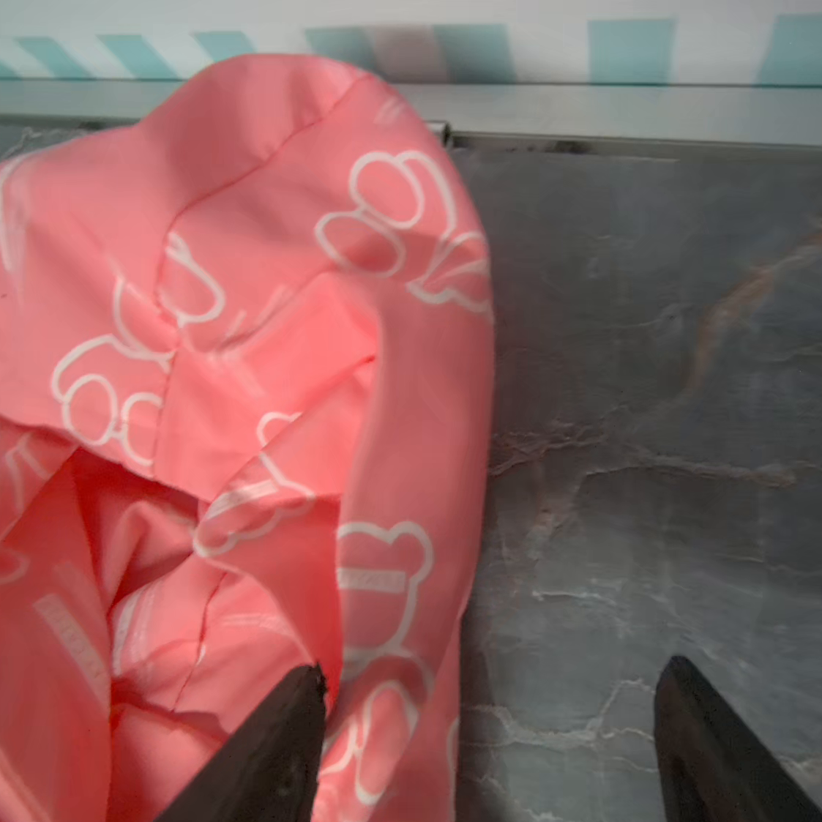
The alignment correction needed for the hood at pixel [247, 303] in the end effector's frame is 0.062 m to the left and 0.059 m up.
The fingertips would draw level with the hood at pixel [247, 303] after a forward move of 0.064 m.
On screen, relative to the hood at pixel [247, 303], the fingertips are lower.
